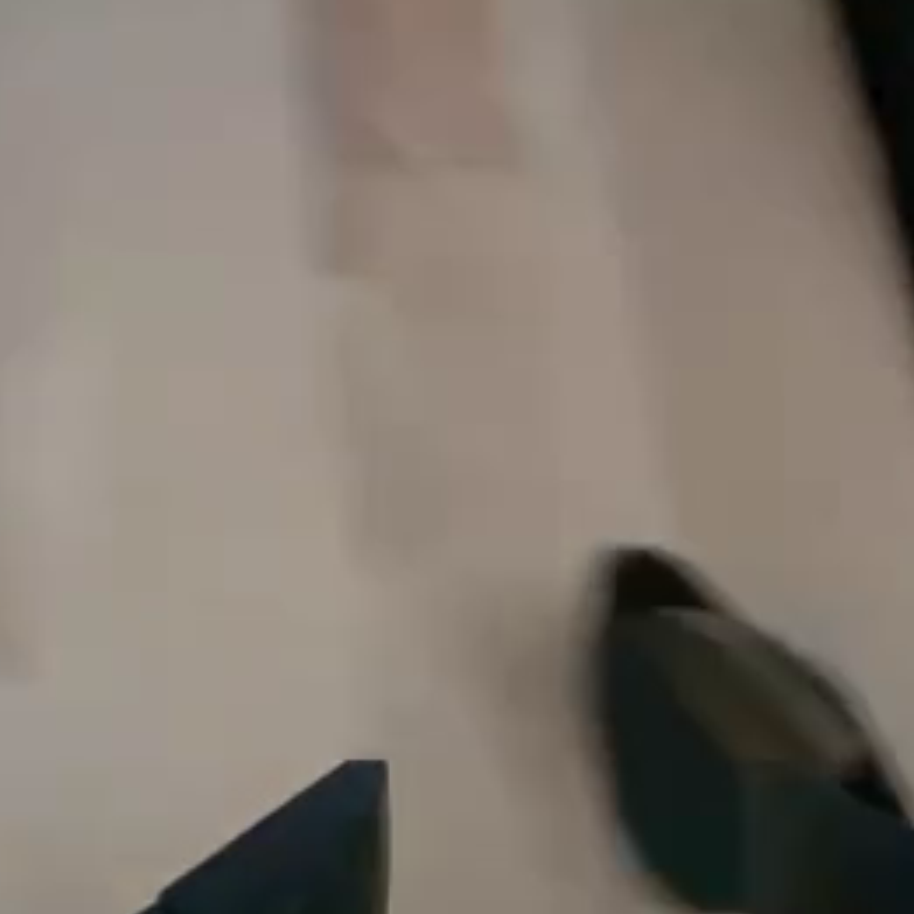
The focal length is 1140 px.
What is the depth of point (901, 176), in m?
0.195
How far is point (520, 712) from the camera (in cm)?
15.9
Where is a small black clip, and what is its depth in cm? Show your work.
Position in the image: (709, 733)
Endpoints: (610, 774), (800, 656)
Span in pixels = √((800 - 610)² + (774 - 656)²) = 224 px
Actual span ≈ 3.0 cm
Distance from the camera = focal length × actual span / span in pixels = 1140 × 3.0 / 224 = 15.3 cm
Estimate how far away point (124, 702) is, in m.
0.152
